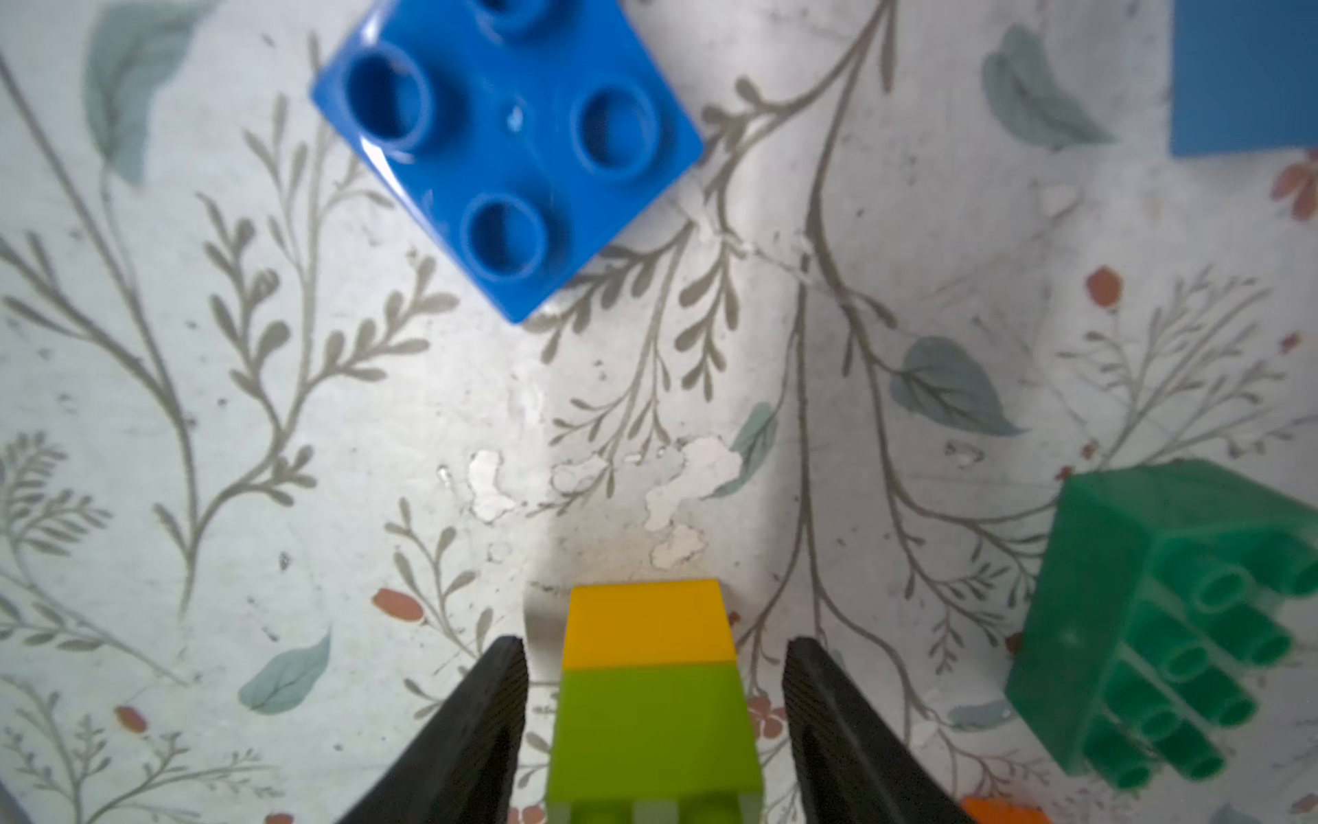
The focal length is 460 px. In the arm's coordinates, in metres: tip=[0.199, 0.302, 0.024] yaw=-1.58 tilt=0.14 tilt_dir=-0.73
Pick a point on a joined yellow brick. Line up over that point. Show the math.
Joined yellow brick: pixel (649, 620)
Where the gripper would land: (652, 623)
Offset right in the picture ≈ -0.001 m
Offset up in the picture ≈ 0.012 m
Picture right, in the arm's axes = (cos(yaw), sin(yaw)) = (cos(-1.58), sin(-1.58)) = (-0.009, -1.000)
Picture up, in the arm's axes = (-sin(yaw), cos(yaw)) = (1.000, -0.009)
Move = offset right · picture right + offset up · picture up = -0.001 · (-0.009, -1.000) + 0.012 · (1.000, -0.009) = (0.012, 0.001) m
Target = tip + move = (0.199, 0.302) + (0.012, 0.001) = (0.211, 0.303) m
Distance to move = √(0.012² + 0.001²) = 0.012 m
Lined up before the move (within 0.02 m)? 0.012 < 0.02, so yes
